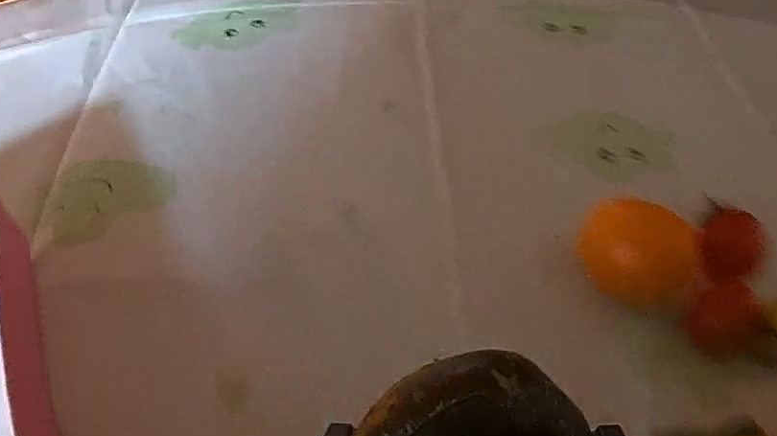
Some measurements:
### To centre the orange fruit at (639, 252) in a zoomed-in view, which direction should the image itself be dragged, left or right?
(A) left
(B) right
A

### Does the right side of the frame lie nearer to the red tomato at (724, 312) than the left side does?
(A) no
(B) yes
B

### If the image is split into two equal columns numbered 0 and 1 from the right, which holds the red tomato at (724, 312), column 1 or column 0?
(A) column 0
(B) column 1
A

